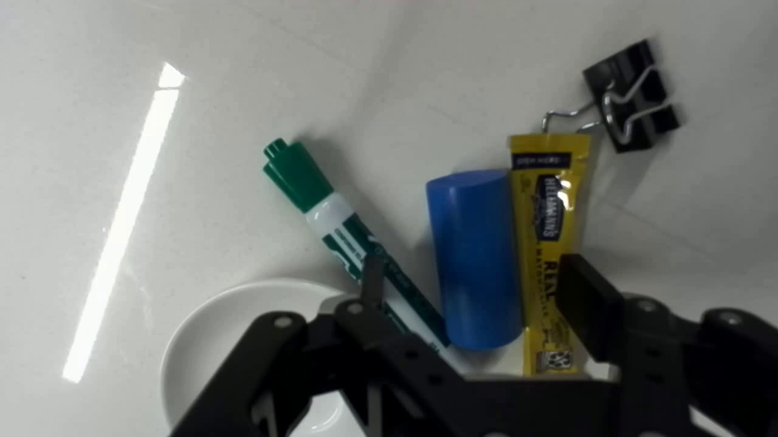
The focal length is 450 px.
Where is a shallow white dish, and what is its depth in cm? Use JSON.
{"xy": [203, 339], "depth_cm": 19.5}
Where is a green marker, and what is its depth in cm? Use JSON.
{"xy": [304, 176], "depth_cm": 16.4}
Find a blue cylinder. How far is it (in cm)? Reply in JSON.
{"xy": [475, 260], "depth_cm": 14.9}
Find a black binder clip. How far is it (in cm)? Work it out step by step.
Pixel: (635, 97)
Endpoints: (587, 68), (629, 151)
Span in the image = sqrt((629 - 587)**2 + (151 - 68)**2) = 93 px
Actual span ~ 3.2 cm
Distance from the camera = focal length * actual span / span in the image = 450 * 3.2 / 93 = 15.5 cm
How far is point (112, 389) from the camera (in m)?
0.22
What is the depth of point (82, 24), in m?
0.17
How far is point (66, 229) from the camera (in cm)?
20.0
